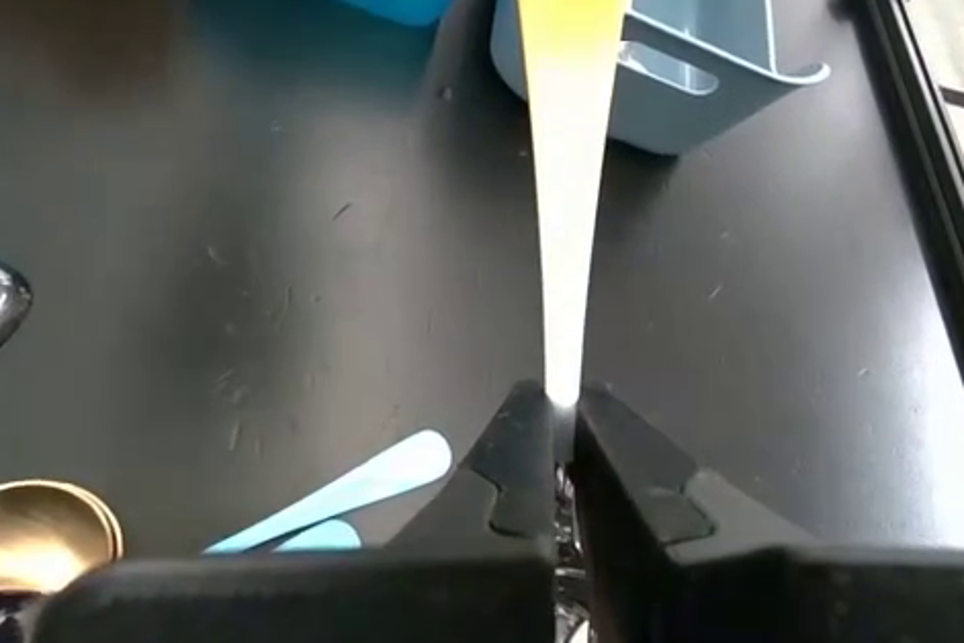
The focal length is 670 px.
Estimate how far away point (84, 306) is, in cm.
21.7
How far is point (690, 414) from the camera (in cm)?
29.3
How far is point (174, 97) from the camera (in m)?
0.256
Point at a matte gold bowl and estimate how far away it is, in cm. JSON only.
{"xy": [29, 535], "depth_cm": 17.7}
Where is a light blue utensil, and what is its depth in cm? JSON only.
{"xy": [410, 465], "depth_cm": 23.6}
